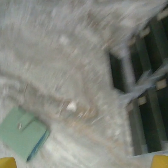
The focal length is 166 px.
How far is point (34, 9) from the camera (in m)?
0.492
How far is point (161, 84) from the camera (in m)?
0.214
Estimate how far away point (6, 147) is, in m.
0.358
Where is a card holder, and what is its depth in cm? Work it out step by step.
Location: (23, 133)
Endpoints: (10, 147), (36, 117)
Size in pixels = √((36 - 10)² + (147 - 117)²) = 40 px
Actual size ≈ 8.2 cm
Distance = focal length · actual size / size in pixels = 166 · 8.2 / 40 = 34.0 cm
